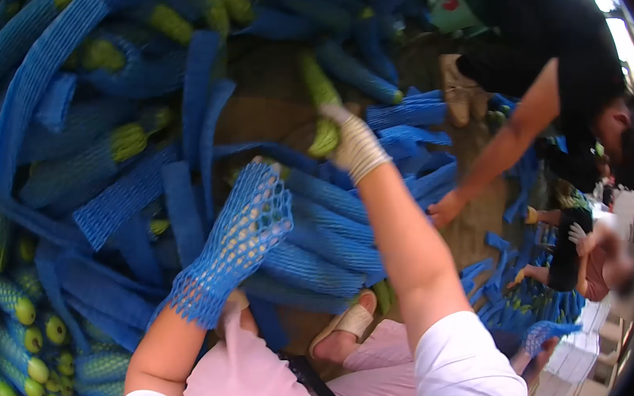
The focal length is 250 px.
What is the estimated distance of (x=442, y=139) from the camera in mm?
605

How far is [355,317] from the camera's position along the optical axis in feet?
1.852

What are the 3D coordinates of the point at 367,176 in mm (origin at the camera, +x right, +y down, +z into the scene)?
(72, -30, 345)

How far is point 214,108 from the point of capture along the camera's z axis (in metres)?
0.338

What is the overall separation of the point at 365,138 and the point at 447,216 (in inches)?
16.48

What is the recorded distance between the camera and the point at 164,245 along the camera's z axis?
35.8 cm

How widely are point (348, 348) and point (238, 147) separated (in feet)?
1.681

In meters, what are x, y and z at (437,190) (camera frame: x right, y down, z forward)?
(0.331, -0.017, 0.618)

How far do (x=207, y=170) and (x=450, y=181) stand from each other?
62.0cm

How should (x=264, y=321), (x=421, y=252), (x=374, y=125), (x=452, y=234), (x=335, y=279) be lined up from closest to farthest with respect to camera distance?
1. (x=421, y=252)
2. (x=335, y=279)
3. (x=264, y=321)
4. (x=374, y=125)
5. (x=452, y=234)

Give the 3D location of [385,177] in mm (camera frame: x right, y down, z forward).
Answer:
(94, -27, 329)

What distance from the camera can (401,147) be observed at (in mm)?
526

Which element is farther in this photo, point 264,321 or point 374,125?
point 374,125

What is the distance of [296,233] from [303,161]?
0.517ft

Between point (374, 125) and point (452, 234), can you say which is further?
point (452, 234)

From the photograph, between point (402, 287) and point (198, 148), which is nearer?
point (402, 287)

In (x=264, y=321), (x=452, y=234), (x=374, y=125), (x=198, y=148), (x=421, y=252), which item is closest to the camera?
(x=421, y=252)

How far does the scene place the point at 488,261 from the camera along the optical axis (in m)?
0.828

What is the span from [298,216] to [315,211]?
3.5cm

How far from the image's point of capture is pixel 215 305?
0.845 feet

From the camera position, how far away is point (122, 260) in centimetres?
30.4

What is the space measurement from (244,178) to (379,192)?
0.590 ft

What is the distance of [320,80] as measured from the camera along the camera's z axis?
420mm
